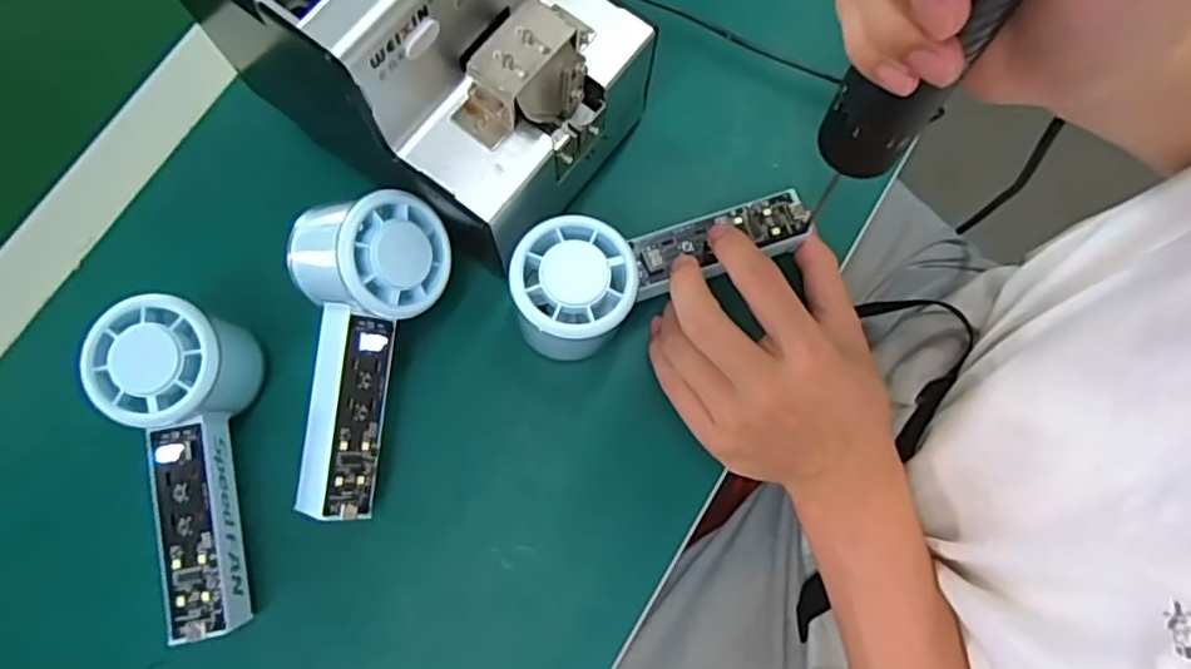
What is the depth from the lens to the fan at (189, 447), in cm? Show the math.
Opposite edges: (141, 293), (249, 621)
True size parallel to the image plane ≈ 16.4 cm
Apparent size = √((249 − 141)² + (621 − 293)²) = 345 px
Focal length ≈ 710 px
Depth = focal length × true size ÷ apparent size = 710 × 16.4 ÷ 345 = 33.8 cm
